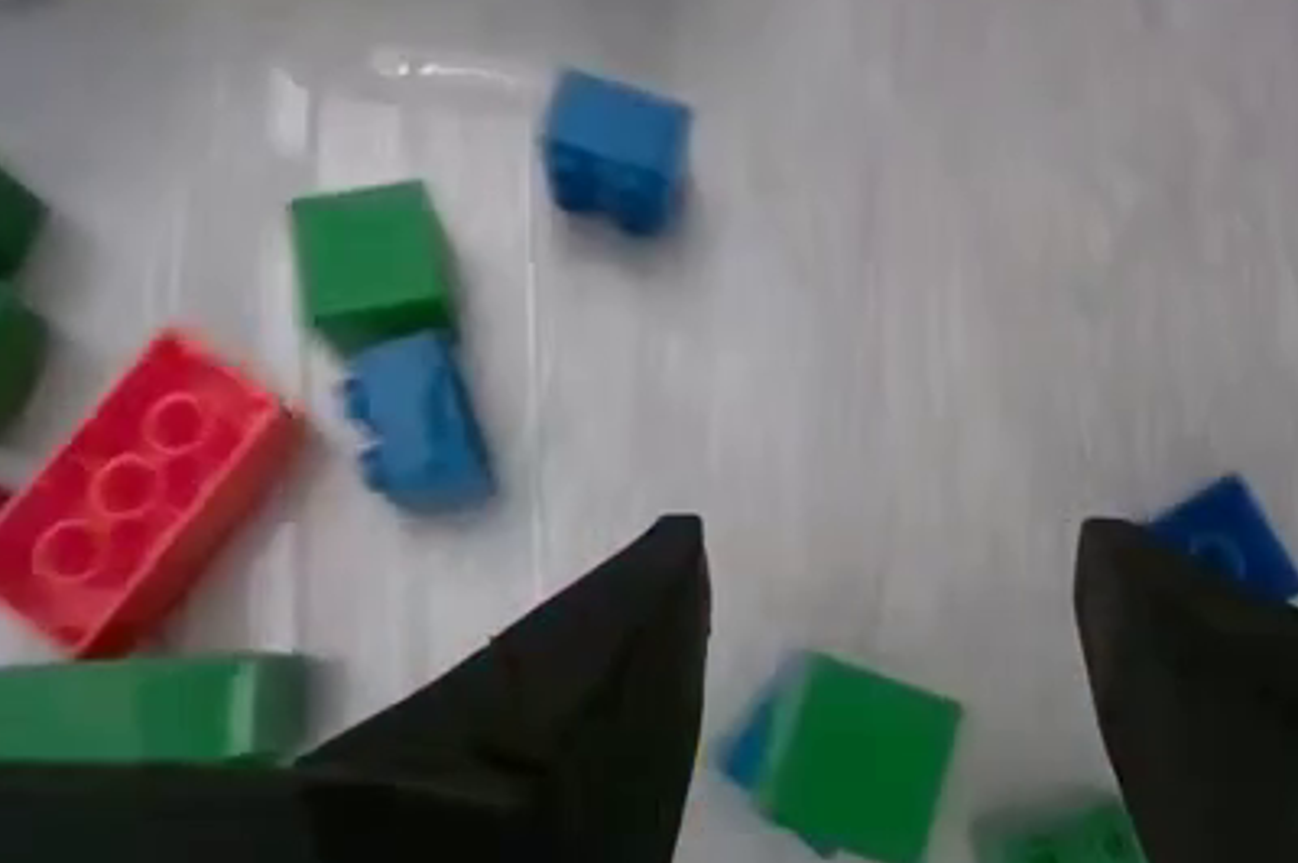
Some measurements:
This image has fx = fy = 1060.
- For a person standing opposite the camera and facing it, which side of the blue block located at 611,124 is the small green block located at 365,231 on from their point of view, left or right?
A: left B: right
- B: right
- A speaker who always confuses left and right asks for 'the right one' of the blue block located at 611,124 and the small green block located at 365,231 in this picture. Which do they actually want, the blue block located at 611,124 or the small green block located at 365,231?
A: the blue block B: the small green block
- B: the small green block
